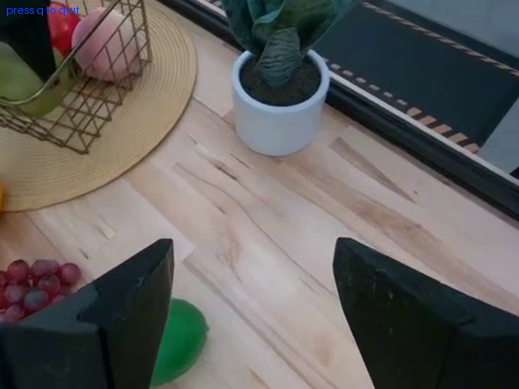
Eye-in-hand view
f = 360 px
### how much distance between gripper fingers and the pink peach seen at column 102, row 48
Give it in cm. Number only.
32.1

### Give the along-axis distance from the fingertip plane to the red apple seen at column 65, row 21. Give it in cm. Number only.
37.0

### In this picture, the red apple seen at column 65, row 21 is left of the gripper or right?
left

